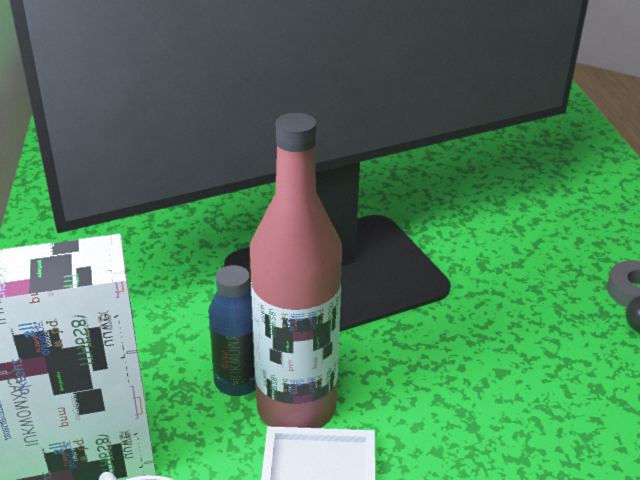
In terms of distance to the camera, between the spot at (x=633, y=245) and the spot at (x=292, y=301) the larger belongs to the spot at (x=633, y=245).
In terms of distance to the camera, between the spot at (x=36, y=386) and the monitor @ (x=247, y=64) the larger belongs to the monitor @ (x=247, y=64).
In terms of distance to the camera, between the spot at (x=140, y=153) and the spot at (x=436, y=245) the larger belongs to the spot at (x=436, y=245).
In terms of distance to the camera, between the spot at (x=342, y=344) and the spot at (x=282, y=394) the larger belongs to the spot at (x=342, y=344).
